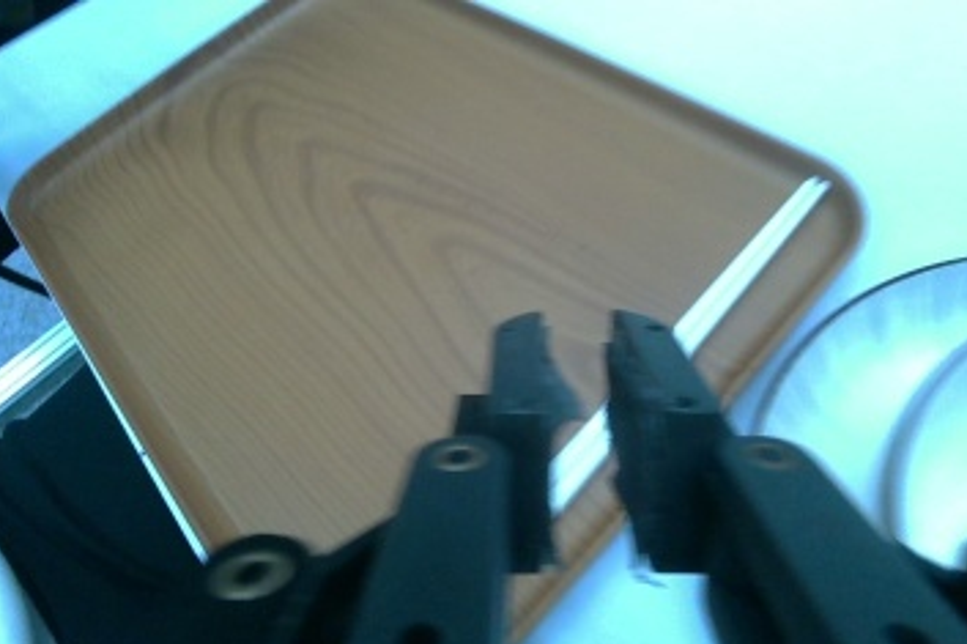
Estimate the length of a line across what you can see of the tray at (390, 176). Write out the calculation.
Real size ≈ 30.4 cm
Edge pixels: (89, 357), (714, 115)
Size in pixels = sqrt((714 - 89)^2 + (357 - 115)^2) = 670 px
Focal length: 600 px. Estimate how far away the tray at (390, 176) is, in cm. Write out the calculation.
Depth = focal length * real size / size in pixels = 600 * 30.4 / 670 = 27.2 cm
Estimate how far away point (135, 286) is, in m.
0.29
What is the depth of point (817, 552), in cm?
5.5
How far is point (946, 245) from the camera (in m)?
0.22
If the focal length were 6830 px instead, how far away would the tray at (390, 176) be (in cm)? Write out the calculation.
Depth = focal length * real size / size in pixels = 6830 * 30.4 / 670 = 309.9 cm
